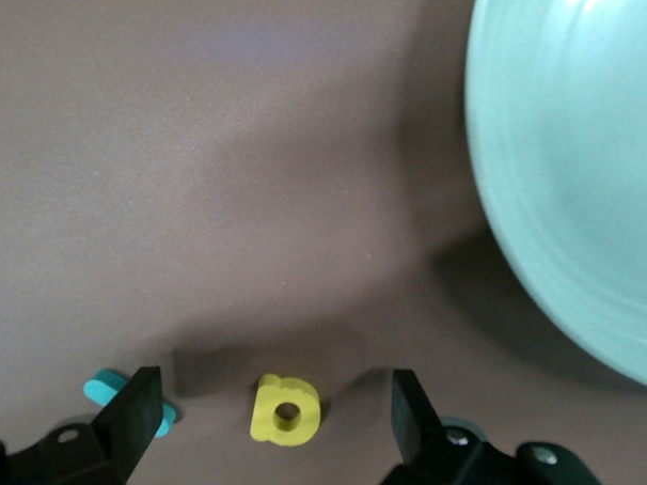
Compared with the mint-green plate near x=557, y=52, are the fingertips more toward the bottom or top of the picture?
Bottom.
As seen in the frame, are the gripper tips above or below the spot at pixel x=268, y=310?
Below.
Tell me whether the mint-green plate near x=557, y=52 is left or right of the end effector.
Right.
